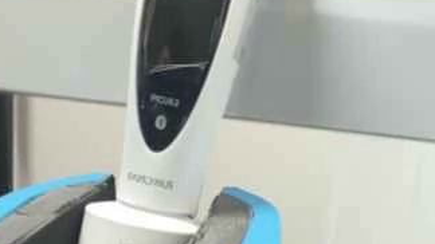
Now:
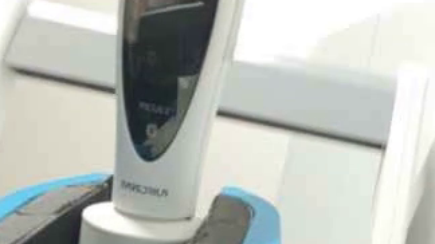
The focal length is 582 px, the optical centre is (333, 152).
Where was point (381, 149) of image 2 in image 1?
out of view
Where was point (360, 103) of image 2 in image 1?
out of view
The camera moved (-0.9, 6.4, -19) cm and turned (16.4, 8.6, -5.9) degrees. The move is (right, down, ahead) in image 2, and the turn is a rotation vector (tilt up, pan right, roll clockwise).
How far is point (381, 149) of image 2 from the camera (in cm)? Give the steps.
Match in image 1: out of view, so can't triangulate
Estimated depth ≈ 38.9 cm
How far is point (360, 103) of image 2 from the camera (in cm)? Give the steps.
Match in image 1: out of view, so can't triangulate
Estimated depth ≈ 38.5 cm
